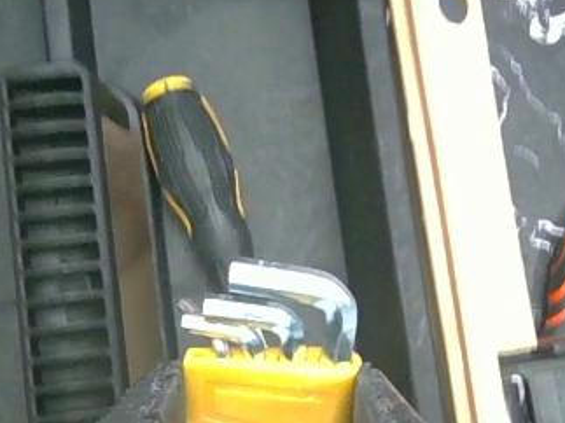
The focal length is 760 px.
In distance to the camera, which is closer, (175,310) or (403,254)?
(403,254)

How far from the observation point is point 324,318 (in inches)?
5.51

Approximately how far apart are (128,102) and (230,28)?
0.05 meters

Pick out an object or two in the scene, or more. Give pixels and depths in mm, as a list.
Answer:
- black inner tray (252, 41): 273 mm
- black-yellow screwdriver (196, 180): 240 mm

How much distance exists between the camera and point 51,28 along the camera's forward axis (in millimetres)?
250

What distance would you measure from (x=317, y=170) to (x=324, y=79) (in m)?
0.03

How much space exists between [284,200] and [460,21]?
80 millimetres

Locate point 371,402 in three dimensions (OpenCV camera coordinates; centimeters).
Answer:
(1.4, 3.0, 11.6)

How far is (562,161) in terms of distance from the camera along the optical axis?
406mm

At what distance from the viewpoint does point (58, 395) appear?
7.75 inches

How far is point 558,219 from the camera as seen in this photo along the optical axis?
39.9cm

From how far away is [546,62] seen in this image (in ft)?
1.37

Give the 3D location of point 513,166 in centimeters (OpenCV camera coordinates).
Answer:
(12.2, -2.3, 40.4)

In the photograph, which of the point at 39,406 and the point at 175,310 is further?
the point at 175,310

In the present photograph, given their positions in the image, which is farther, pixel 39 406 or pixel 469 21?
pixel 469 21

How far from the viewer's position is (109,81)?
266 millimetres

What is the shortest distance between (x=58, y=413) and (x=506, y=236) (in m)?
0.13

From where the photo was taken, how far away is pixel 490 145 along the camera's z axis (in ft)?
0.73
